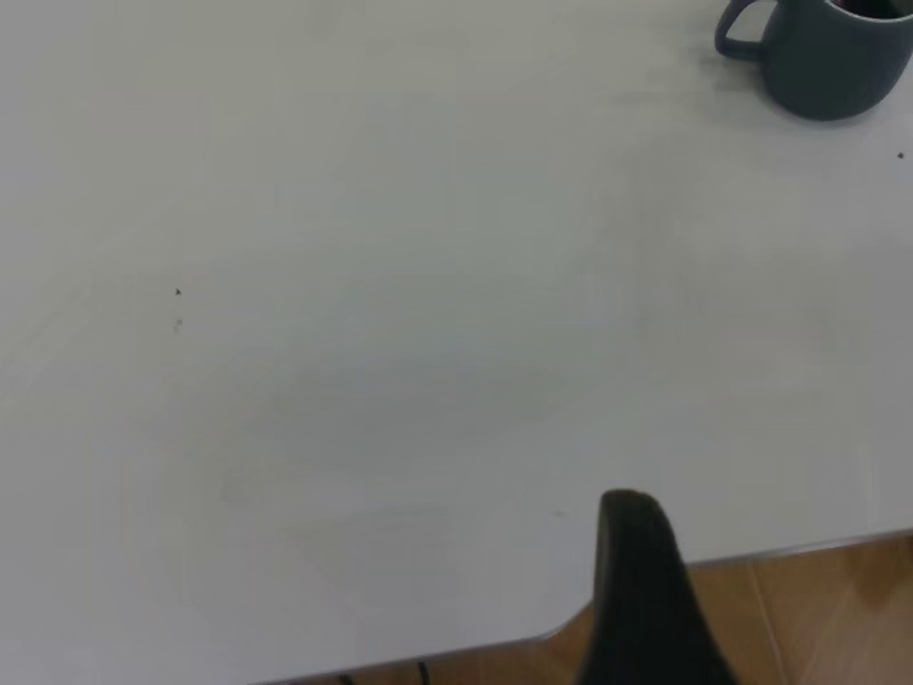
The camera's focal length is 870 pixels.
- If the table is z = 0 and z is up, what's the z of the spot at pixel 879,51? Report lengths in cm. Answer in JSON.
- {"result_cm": 7.5}
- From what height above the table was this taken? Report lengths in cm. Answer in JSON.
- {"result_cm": 46.7}
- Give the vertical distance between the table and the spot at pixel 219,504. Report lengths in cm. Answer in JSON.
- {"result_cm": 0.0}
